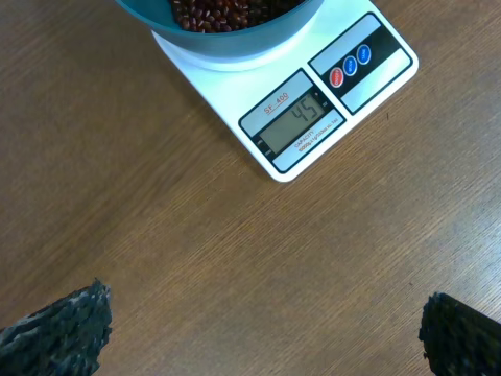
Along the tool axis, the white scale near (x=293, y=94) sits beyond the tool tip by 20.3 centimeters.
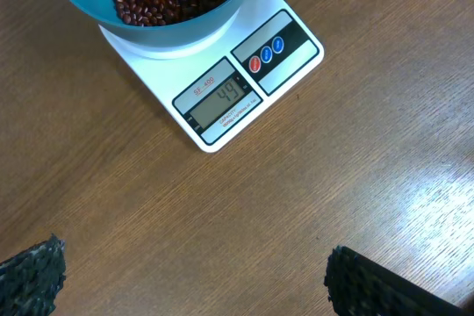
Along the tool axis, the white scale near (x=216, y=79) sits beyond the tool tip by 20.2 centimeters.
